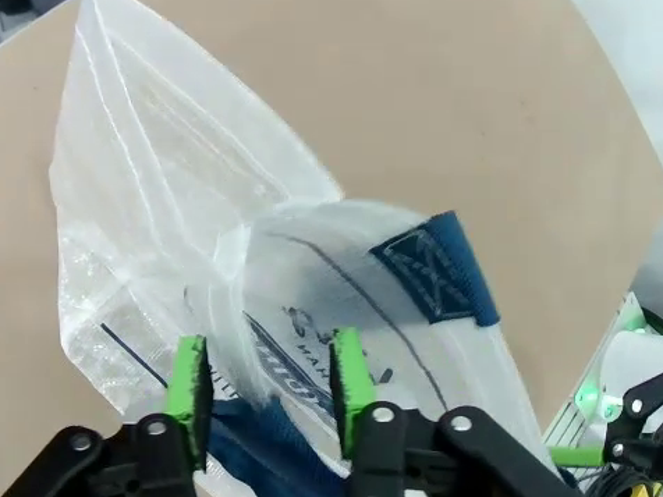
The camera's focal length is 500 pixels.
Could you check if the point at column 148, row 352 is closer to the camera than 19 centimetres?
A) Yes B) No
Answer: B) No
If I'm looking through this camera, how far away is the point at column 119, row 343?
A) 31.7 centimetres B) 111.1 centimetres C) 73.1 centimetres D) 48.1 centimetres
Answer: A) 31.7 centimetres
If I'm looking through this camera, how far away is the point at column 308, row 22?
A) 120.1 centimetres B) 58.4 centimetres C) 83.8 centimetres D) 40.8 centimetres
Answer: D) 40.8 centimetres
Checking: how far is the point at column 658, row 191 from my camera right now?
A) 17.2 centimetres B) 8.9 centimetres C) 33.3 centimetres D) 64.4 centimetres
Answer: D) 64.4 centimetres
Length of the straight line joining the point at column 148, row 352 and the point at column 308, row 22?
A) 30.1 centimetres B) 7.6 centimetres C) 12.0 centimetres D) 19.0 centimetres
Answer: A) 30.1 centimetres
